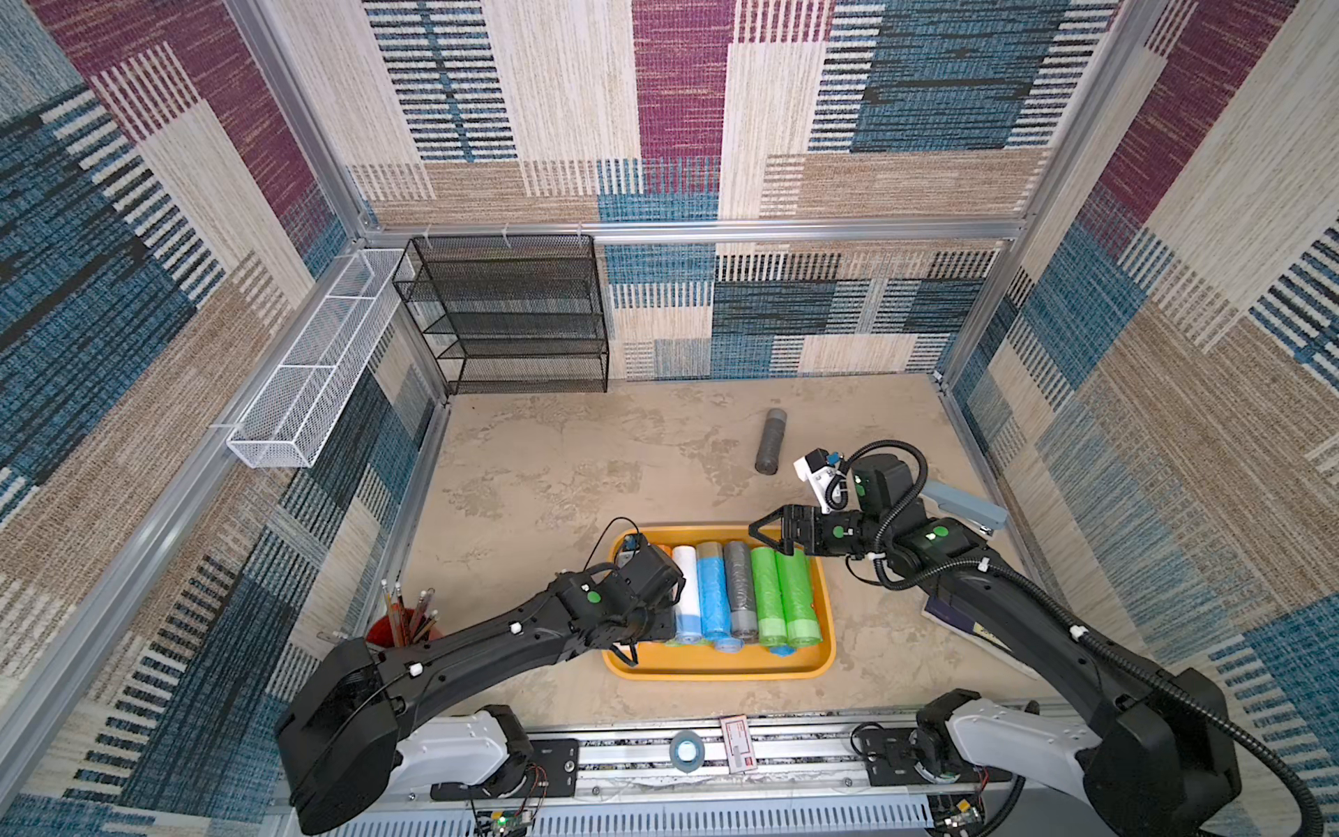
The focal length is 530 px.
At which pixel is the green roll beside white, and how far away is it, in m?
(770, 616), 0.807 m
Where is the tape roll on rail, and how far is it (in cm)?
(687, 766), 74.5 cm
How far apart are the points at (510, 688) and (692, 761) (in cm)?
29.8
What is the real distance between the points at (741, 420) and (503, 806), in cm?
78.7
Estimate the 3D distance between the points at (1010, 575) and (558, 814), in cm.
65.2
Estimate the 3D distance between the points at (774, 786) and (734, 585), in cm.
27.6
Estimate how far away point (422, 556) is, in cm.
97.4
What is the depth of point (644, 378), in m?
1.257
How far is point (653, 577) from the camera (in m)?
0.623
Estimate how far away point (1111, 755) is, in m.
0.418
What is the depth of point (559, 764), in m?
0.752
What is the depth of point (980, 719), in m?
0.616
